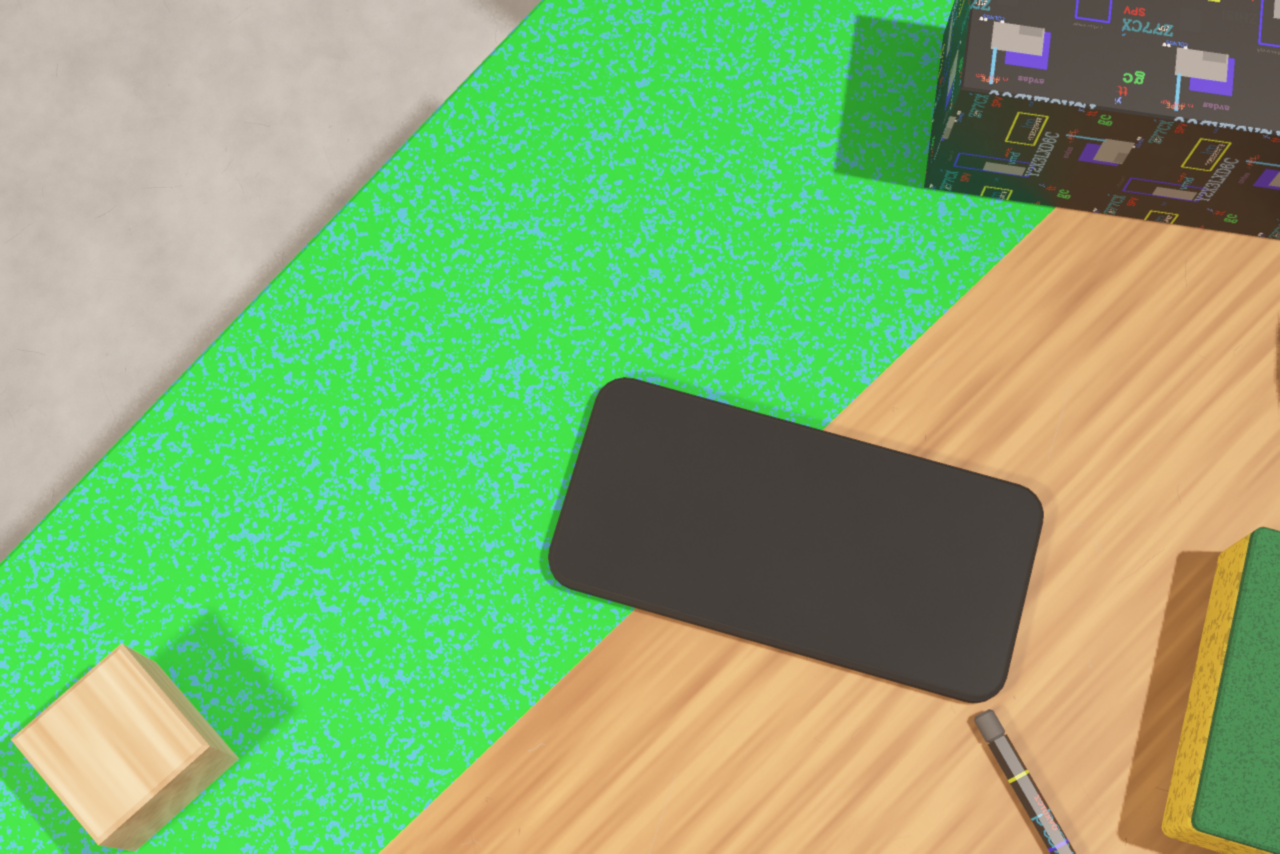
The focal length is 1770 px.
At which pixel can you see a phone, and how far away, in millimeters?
(798,539), 578 millimeters

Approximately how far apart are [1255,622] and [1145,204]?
0.151 m

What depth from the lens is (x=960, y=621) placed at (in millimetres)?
570

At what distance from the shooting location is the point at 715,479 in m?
0.583

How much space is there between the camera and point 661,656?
57.5 centimetres

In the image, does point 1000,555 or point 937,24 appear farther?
point 937,24

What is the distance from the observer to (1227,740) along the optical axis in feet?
1.737

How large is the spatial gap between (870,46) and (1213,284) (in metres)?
0.147

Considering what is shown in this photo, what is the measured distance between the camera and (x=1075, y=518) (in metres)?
0.588

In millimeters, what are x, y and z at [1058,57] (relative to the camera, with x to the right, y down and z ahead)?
(130, -115, 550)

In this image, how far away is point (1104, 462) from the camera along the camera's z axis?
59.3cm

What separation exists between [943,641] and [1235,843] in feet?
0.346

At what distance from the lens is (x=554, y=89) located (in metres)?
0.632

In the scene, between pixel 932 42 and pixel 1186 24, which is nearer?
pixel 1186 24

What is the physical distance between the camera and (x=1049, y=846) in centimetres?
55.4

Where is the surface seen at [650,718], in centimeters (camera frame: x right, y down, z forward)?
(0.3, 9.4, 57.0)

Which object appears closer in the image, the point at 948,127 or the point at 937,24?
the point at 948,127

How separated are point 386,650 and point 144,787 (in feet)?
0.295
